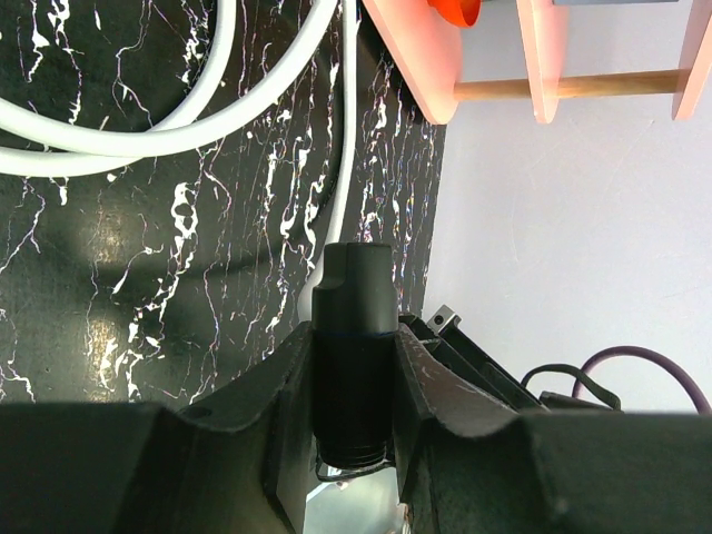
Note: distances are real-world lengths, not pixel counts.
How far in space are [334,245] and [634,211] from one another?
772 mm

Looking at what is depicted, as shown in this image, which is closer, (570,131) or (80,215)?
(80,215)

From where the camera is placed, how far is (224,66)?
1.103 feet

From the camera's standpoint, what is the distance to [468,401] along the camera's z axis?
8.1cm

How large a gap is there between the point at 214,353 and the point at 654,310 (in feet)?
2.31

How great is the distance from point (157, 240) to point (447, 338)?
22.3 centimetres

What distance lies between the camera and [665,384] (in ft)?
2.33

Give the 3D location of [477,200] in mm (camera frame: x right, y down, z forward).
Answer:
(235, -137, 847)

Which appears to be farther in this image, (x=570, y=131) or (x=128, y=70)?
(x=570, y=131)

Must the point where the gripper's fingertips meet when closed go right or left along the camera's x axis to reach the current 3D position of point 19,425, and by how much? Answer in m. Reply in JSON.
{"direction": "left", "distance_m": 0.024}

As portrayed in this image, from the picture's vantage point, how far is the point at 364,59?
0.54 meters

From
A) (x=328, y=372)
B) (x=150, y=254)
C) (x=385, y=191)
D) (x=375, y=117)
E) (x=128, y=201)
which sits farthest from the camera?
(x=385, y=191)

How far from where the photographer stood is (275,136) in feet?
1.37

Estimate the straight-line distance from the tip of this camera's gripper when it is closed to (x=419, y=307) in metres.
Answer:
0.70

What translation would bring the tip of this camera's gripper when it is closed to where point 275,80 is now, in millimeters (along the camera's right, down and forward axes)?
(-49, -137, 118)

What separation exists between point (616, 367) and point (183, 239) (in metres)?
0.74

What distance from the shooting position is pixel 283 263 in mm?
457

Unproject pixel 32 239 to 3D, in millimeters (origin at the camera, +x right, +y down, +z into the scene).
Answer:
(-191, -18, 252)

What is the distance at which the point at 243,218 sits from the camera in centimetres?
39.8

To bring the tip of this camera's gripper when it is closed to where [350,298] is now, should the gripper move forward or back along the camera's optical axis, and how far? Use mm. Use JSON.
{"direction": "back", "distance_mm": 32}

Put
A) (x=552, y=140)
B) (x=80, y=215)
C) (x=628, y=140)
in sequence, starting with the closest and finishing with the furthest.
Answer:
(x=80, y=215)
(x=628, y=140)
(x=552, y=140)

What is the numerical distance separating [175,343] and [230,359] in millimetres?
69

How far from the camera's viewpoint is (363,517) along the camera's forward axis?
2.432 feet

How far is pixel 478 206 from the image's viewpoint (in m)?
0.85

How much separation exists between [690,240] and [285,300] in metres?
0.66

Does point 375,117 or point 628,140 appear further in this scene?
point 628,140

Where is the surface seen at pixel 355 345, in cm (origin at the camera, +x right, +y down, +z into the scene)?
(-0.1, 2.0, 11.8)
